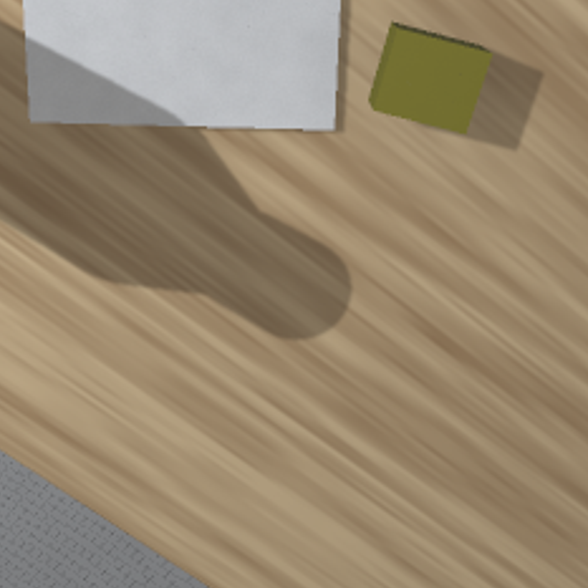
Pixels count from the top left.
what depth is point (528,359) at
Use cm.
Approximately 37.3cm.

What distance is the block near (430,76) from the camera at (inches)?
The depth is 12.3in.

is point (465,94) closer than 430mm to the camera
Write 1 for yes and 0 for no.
1

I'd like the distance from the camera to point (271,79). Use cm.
Roughly 32.7cm from the viewpoint.

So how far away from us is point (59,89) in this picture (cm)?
That's 32.7cm.

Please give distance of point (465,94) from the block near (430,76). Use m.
About 0.013m, straight-line.

